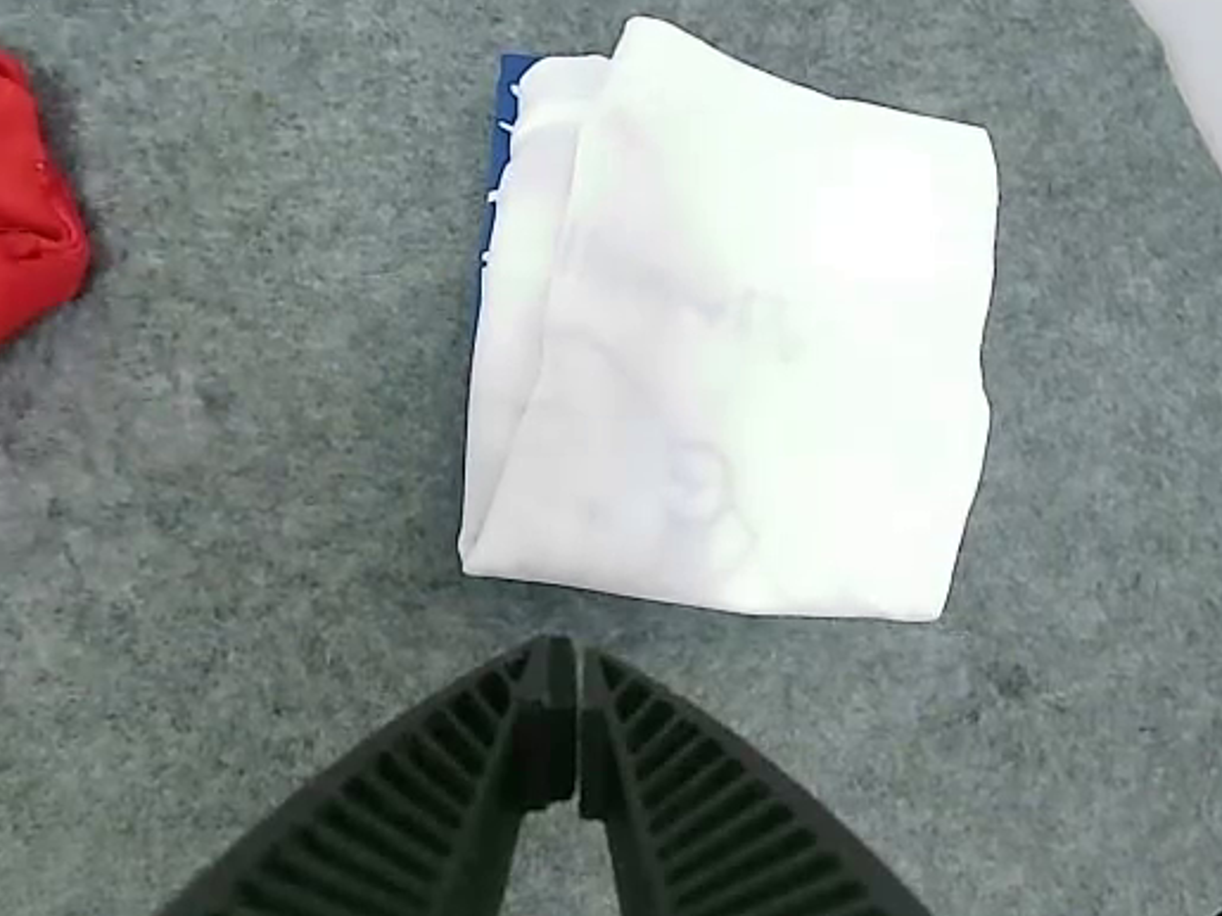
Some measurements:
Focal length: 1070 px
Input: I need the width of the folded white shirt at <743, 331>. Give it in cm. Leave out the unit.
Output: 14.9
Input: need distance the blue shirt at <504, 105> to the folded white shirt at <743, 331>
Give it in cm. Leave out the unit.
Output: 11.7
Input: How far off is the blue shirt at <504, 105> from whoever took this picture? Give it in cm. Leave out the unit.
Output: 34.7
